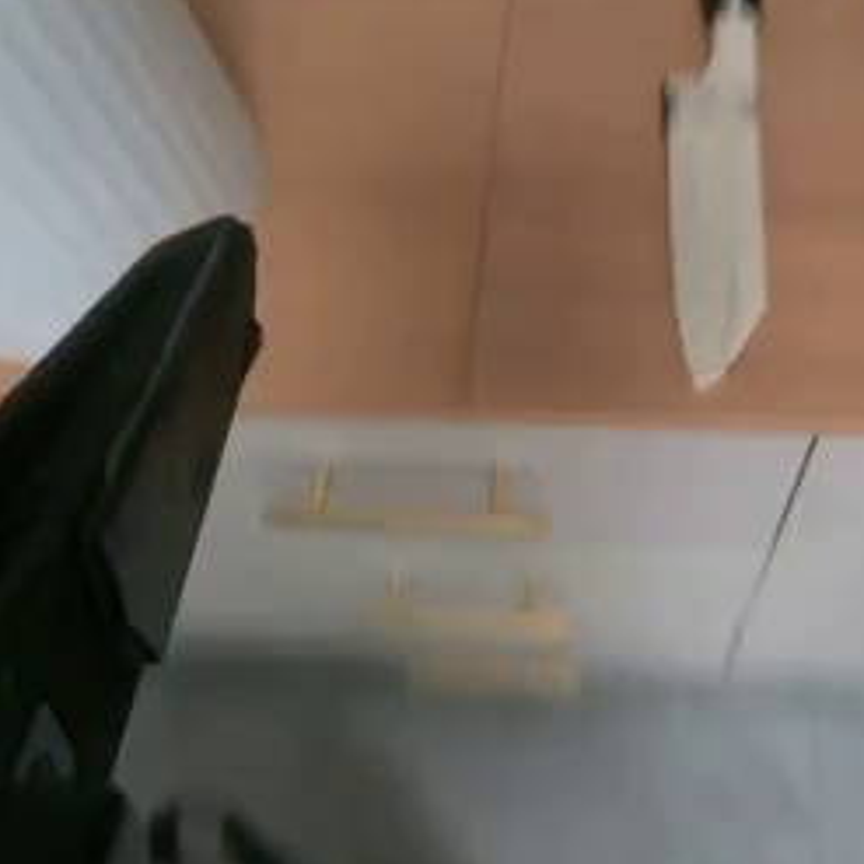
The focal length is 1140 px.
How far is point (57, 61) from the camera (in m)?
0.369
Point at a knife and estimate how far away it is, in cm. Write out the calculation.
Pixel: (715, 141)
Edges: (670, 143), (757, 142)
Size in pixels = √((757 − 670)² + (143 − 142)²) = 87 px
Real size ≈ 3.9 cm
Depth = focal length × real size / size in pixels = 1140 × 3.9 / 87 = 51.1 cm
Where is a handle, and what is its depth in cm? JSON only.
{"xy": [323, 505], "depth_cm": 60.9}
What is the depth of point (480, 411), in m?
0.478
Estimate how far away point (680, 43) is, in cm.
55.4
